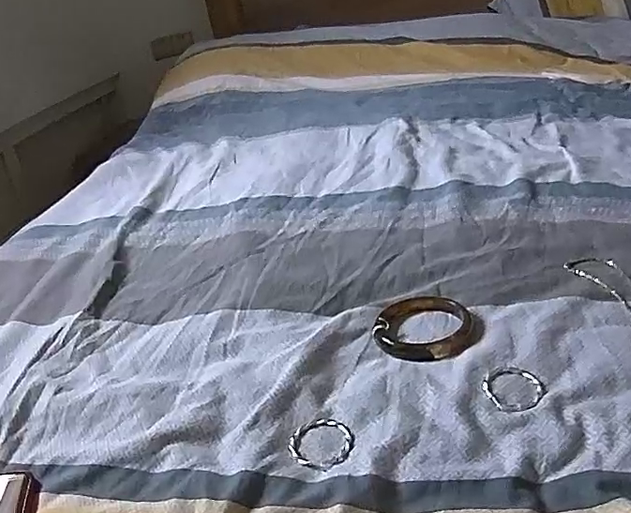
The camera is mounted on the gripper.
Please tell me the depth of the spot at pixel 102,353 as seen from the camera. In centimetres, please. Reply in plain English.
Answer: I'd say 48 centimeters.
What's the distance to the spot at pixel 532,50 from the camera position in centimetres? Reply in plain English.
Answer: About 136 centimeters.
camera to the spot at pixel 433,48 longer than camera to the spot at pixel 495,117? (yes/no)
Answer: Yes
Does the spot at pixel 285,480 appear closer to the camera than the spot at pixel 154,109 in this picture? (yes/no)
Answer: Yes
